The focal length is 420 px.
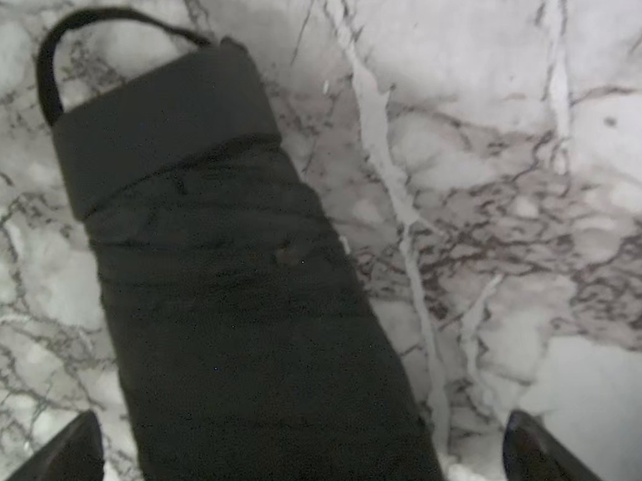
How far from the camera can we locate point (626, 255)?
0.114 m

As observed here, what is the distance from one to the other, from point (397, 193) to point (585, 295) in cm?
5.3

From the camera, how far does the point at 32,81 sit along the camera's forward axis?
0.116 m

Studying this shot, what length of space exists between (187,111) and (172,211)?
0.068ft

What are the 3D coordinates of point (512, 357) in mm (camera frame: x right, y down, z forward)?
(49, 28, 117)

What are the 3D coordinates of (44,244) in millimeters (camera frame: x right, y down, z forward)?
(-82, 1, 120)

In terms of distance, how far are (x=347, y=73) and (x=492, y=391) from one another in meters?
0.088

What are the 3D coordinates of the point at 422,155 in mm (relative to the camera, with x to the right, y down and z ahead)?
(27, -22, 114)

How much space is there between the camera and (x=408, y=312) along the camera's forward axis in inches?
4.63

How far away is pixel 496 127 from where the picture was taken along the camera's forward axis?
0.370ft

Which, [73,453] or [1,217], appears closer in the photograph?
[73,453]

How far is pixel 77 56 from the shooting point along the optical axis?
0.115 m

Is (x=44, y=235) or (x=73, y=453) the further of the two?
(x=44, y=235)

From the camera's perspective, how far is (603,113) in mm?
112

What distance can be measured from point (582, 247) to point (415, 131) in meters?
0.050

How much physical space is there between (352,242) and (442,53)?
5.4 cm

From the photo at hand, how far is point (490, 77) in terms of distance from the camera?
112 mm

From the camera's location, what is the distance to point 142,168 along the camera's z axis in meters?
0.087

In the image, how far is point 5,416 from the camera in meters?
0.123

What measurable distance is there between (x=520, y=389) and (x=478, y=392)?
0.034 feet
